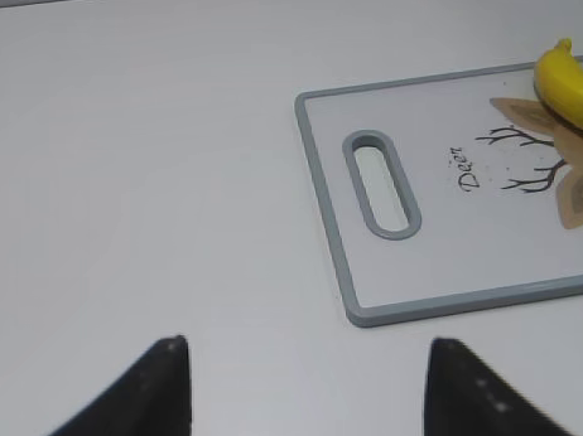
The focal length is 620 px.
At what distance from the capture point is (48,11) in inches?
24.11

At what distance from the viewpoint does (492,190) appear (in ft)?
1.428

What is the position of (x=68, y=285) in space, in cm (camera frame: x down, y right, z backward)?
(4.3, -14.3, -40.0)

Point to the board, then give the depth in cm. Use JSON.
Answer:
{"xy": [456, 252], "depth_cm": 40.1}

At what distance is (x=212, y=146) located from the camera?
480 millimetres

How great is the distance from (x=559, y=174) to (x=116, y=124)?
33.9 centimetres

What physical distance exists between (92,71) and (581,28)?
44.0cm

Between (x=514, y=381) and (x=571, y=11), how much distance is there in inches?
15.55

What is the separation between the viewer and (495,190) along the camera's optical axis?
43.5cm

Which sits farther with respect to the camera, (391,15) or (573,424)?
(391,15)

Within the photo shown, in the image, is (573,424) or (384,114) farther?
(384,114)

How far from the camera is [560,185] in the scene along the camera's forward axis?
1.430 ft

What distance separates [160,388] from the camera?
0.098 metres

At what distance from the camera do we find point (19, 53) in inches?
22.34

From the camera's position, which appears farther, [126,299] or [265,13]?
[265,13]

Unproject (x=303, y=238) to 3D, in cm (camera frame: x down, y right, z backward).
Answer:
(1.4, 0.8, -41.9)

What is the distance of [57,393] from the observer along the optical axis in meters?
0.353

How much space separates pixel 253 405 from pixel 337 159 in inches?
7.70
